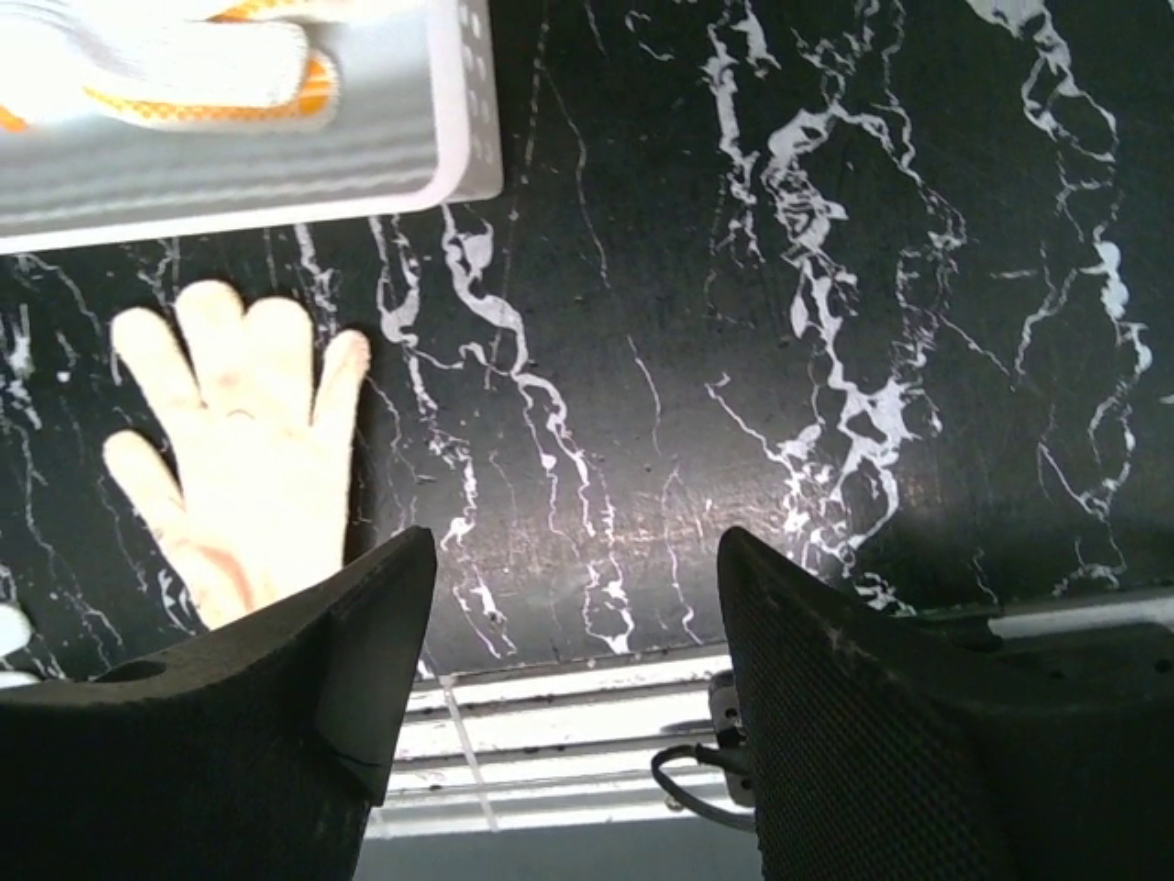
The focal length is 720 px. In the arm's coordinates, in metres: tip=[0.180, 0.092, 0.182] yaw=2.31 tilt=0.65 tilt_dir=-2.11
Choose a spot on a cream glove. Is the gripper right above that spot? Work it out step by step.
Cream glove: pixel (250, 533)
Spot straight below the gripper: (668, 399)
Offset right in the image ≈ -0.205 m
Offset up in the image ≈ -0.074 m
Image right, in the arm's axes = (cos(yaw), sin(yaw)) = (cos(2.31), sin(2.31)) = (-0.674, 0.739)
Image up, in the arm's axes = (-sin(yaw), cos(yaw)) = (-0.739, -0.674)
Move = offset right · image right + offset up · image up = -0.205 · (-0.674, 0.739) + (-0.074) · (-0.739, -0.674) = (0.193, -0.102) m
Goal = tip + move = (0.180, 0.092) + (0.193, -0.102) = (0.373, -0.010) m
Distance to move = √(0.193² + (-0.102)²) = 0.218 m
Lined up (within 0.02 m)? 0.218 ≥ 0.02, so no
